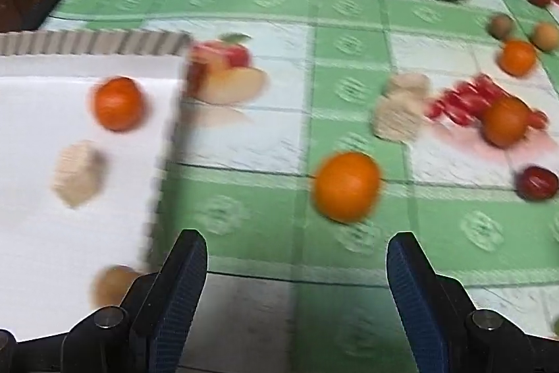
**Give me the width of the round orange at (346, 185), please. Report lengths in inches.**
Approx. 1.2 in

**camera to the round orange at (346, 185) distance pls
Report lengths in inches.**
Approx. 7.1 in

